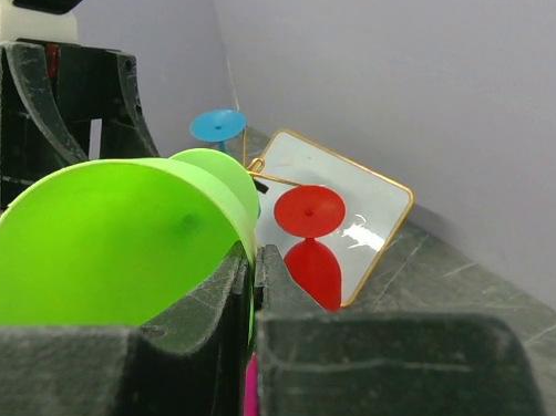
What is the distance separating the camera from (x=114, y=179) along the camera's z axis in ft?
0.52

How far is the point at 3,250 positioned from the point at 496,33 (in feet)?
1.79

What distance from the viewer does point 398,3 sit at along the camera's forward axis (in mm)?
584

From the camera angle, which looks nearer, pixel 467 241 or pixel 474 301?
pixel 474 301

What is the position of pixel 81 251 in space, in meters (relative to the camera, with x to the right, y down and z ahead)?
(-0.074, 0.017, 0.164)

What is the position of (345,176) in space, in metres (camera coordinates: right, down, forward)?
(0.111, -0.053, 0.727)

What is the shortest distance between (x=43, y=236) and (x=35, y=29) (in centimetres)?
16.6

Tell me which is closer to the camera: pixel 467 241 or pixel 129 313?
pixel 129 313

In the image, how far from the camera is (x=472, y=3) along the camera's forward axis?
0.51 m

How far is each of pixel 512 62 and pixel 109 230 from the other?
0.51m

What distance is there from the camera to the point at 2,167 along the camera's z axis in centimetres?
24.2

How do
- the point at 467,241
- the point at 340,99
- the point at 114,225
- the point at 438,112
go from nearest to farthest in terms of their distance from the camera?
the point at 114,225
the point at 438,112
the point at 467,241
the point at 340,99

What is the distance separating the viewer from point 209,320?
3.17 inches

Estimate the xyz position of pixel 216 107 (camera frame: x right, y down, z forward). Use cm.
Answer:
(-15.0, -24.5, 105.7)

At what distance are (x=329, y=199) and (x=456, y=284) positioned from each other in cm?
35.4

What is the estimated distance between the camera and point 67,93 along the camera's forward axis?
27.3 cm

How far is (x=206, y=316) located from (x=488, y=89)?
56.8 cm

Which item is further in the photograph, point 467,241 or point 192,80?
point 192,80

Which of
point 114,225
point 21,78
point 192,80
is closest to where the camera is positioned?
point 114,225

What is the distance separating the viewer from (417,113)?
662mm

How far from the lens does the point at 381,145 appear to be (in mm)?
763

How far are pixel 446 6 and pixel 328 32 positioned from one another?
0.742 ft

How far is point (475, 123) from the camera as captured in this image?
1.935 ft
